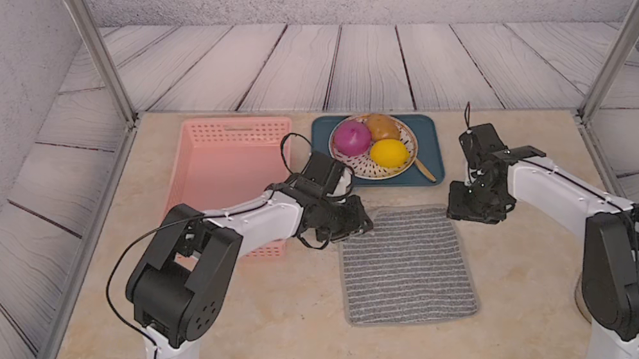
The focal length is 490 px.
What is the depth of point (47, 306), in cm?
92.8
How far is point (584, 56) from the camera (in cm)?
115.1
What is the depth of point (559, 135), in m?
1.211
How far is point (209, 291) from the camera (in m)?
0.519
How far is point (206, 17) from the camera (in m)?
1.068
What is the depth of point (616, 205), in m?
0.559
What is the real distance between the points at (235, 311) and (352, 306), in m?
0.219
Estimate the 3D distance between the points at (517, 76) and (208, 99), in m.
0.777
